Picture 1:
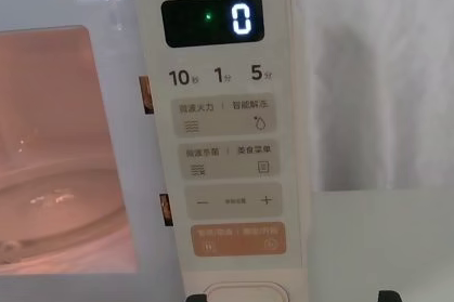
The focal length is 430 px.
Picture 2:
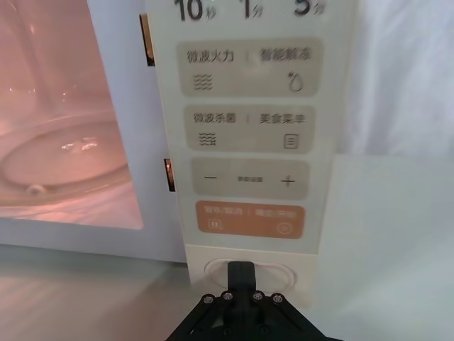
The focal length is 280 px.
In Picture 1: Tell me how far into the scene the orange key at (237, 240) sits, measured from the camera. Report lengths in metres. 0.268
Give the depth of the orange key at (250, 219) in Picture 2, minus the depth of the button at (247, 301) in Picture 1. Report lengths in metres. -0.130
